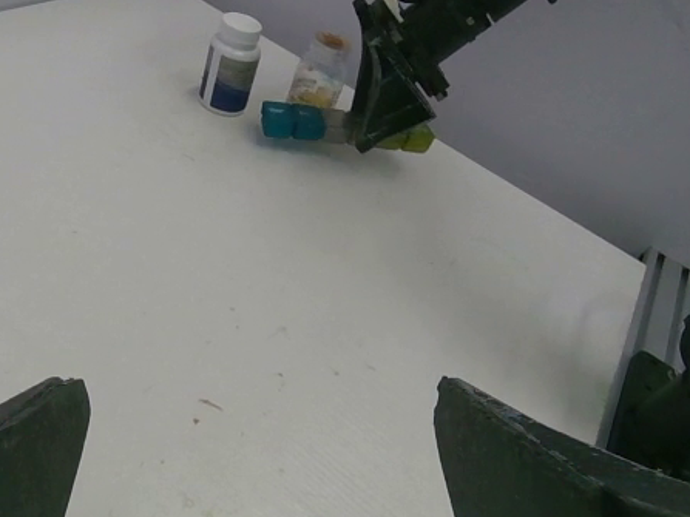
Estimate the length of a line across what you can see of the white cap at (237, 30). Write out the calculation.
Physical size ≈ 3.7 cm
Endpoints: (221, 26), (260, 36)
Apparent size = √((260 − 221)² + (36 − 26)²) = 40 px
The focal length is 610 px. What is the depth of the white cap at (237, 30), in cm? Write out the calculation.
Depth = focal length × physical size ÷ apparent size = 610 × 3.7 ÷ 40 = 56.4 cm
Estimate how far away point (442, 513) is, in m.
0.380
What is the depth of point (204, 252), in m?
0.477
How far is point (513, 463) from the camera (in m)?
0.101
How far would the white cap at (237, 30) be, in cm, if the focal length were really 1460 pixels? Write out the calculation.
Depth = focal length × physical size ÷ apparent size = 1460 × 3.7 ÷ 40 = 135.1 cm
